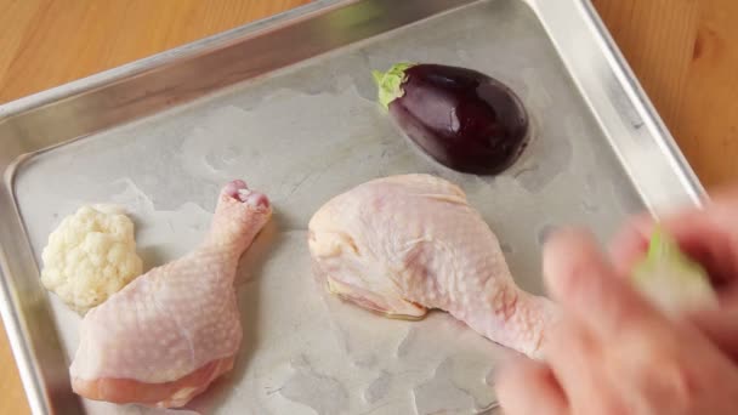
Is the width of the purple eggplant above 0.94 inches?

yes

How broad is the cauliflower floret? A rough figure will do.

about 2 inches

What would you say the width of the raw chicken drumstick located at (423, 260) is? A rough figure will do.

about 3 inches

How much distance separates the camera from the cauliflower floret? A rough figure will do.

about 26 inches

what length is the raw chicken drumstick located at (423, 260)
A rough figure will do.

about 5 inches

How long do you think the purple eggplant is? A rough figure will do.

about 4 inches

